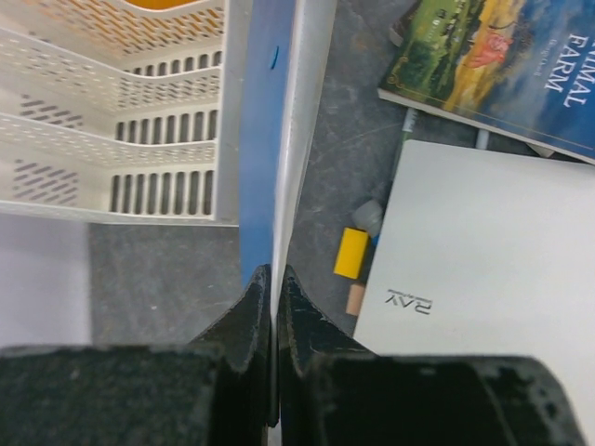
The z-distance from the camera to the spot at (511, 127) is 35.1 cm.
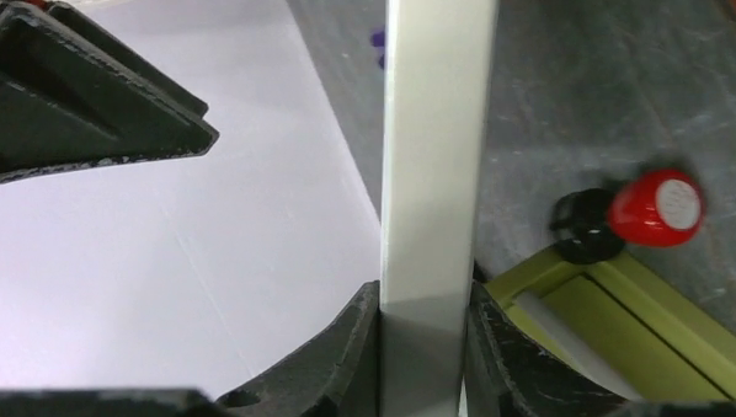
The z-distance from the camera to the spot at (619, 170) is 27.1 cm.
